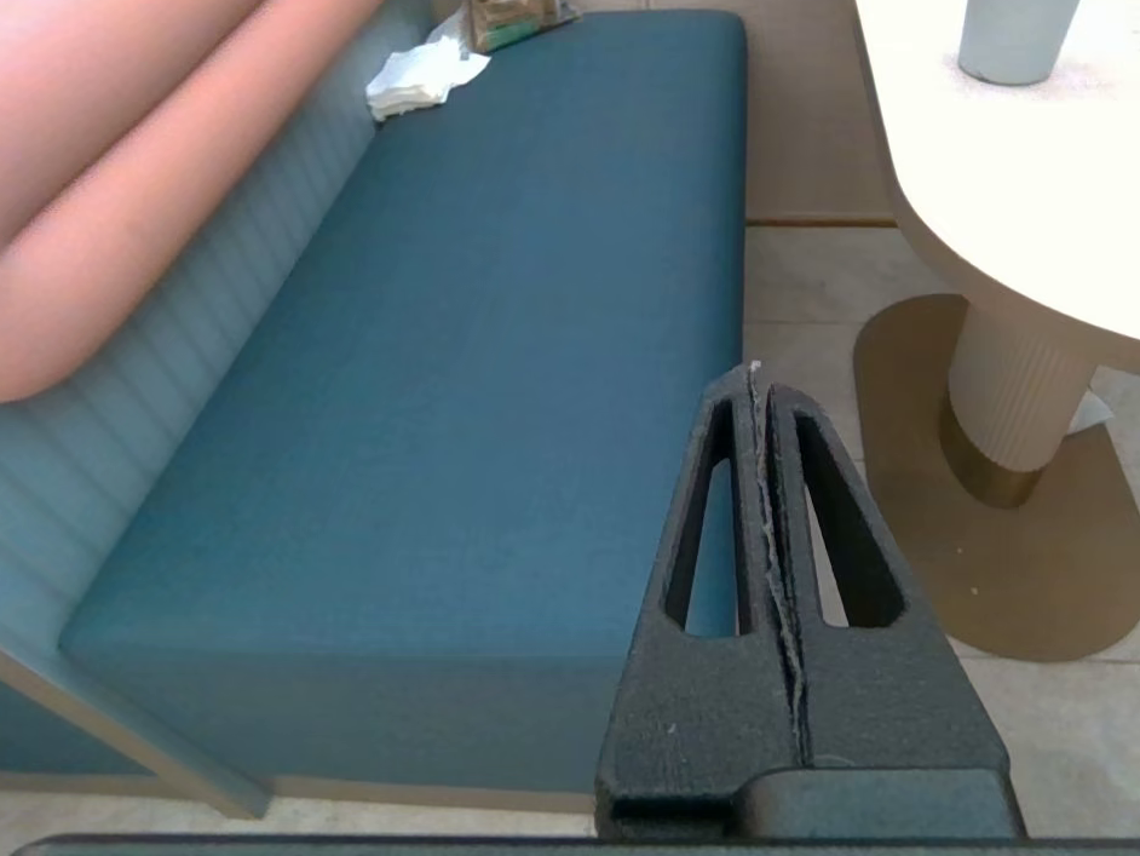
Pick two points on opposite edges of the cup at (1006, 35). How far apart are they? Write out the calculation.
Real span: about 6.0 cm
Endpoints: (963, 35), (1066, 35)
Span in the image = 1066 - 963 = 103 px
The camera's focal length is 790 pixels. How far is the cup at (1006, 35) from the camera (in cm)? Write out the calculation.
Depth = focal length * real span / span in the image = 790 * 6.0 / 103 = 46.0 cm
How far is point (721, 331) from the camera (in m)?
0.744
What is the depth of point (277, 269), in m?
0.834
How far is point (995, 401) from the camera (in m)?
1.014
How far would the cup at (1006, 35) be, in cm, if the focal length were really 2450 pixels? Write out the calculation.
Depth = focal length * real span / span in the image = 2450 * 6.0 / 103 = 142.7 cm
